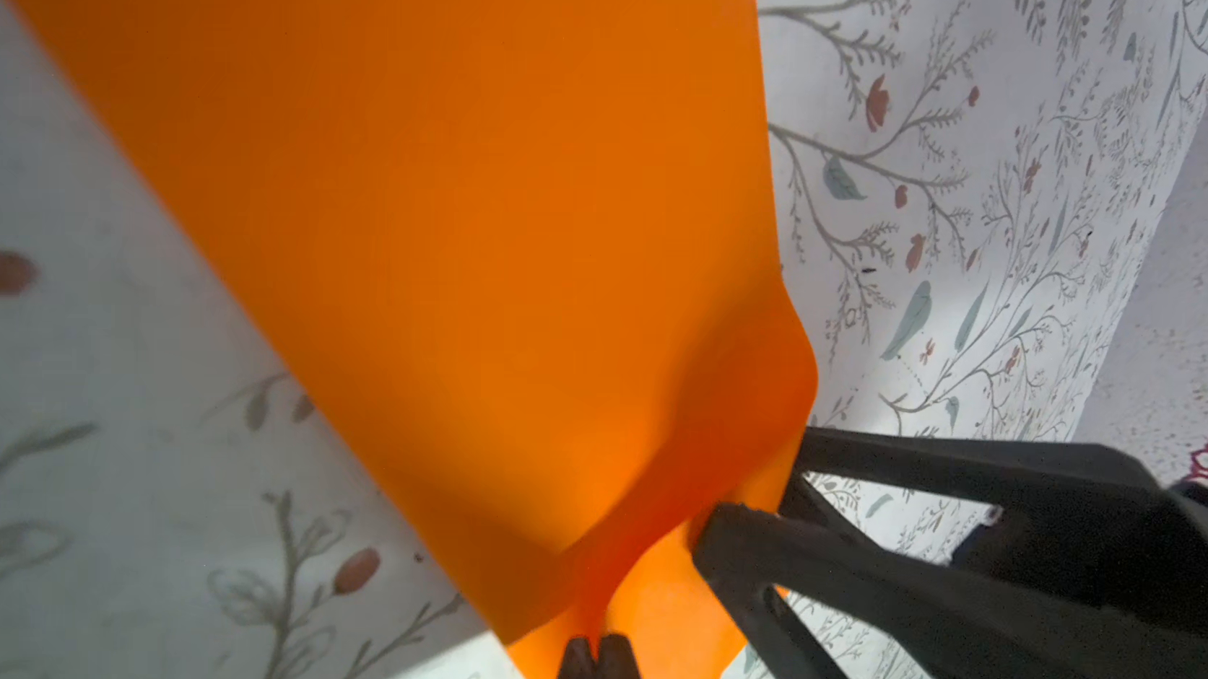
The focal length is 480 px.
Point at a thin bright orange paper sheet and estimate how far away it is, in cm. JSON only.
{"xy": [452, 158], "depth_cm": 6.7}
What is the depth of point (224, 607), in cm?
6.8
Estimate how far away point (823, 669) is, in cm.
9.3
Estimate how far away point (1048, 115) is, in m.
0.195
